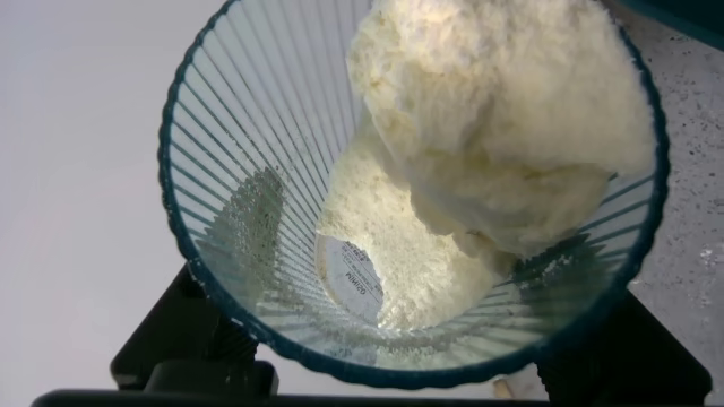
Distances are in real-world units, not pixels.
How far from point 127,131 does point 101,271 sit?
6.30 inches

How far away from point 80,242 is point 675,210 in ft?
1.804

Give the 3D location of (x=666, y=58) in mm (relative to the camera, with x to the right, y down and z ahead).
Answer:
(192, -89, 222)

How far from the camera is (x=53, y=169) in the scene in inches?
14.77

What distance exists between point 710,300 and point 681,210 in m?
0.071

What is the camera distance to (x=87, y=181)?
15.15 inches

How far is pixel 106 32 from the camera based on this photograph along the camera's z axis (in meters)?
0.359

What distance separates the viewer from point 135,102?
37.3 cm

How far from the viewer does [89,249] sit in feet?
1.307

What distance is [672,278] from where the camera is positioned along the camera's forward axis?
29.1 centimetres

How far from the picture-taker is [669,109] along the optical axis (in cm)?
23.5

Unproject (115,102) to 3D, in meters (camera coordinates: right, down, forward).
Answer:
(-0.244, -0.102, 0.370)

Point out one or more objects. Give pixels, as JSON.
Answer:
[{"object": "ribbed translucent green-blue plastic cup", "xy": [283, 204]}]

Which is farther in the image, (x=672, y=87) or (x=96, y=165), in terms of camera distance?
(x=96, y=165)

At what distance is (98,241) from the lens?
0.398 metres

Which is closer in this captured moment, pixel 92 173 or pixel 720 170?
pixel 720 170

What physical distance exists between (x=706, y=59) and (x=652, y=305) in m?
0.225
